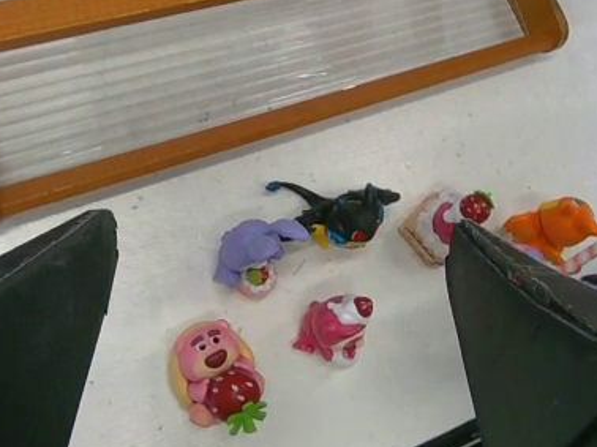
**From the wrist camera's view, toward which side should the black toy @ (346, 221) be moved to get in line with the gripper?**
left

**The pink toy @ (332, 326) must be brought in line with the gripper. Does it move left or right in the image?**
left

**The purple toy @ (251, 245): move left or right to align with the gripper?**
right

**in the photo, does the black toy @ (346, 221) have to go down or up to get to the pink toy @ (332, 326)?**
down

